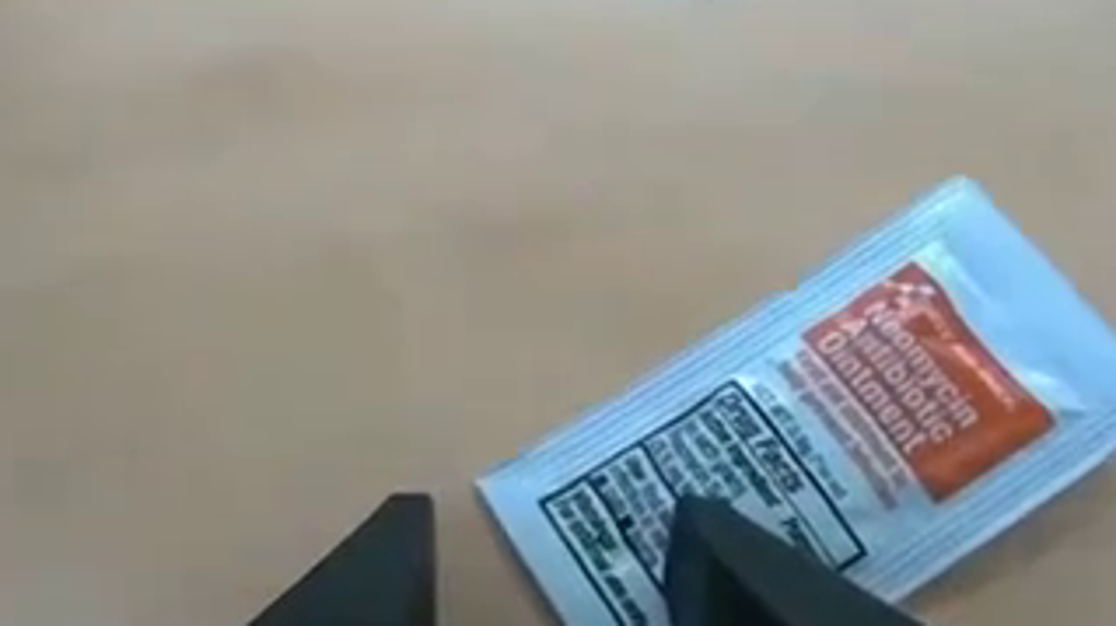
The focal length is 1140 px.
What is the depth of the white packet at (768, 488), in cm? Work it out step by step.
Physical size ≈ 5.8 cm
Edges: (565, 625), (1068, 287)
Size in pixels = √((1068 − 565)² + (625 − 287)²) = 606 px
Distance = focal length × physical size / size in pixels = 1140 × 5.8 / 606 = 10.9 cm
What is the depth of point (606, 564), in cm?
9.9
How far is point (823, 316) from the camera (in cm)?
10.7
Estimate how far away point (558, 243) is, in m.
0.11
